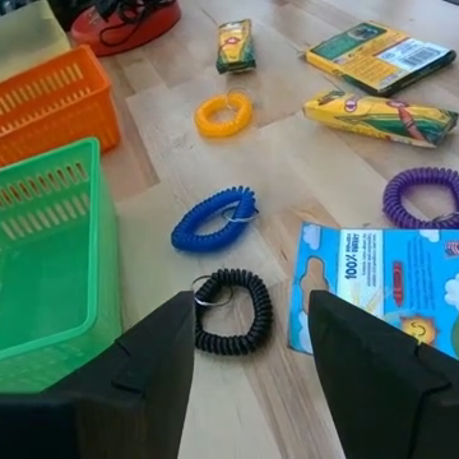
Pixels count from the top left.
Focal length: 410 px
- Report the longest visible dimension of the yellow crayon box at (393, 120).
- 9.8 centimetres
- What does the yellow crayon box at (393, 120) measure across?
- 2.5 centimetres
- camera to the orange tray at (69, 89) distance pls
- 40.6 centimetres
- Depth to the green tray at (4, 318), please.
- 26.5 centimetres
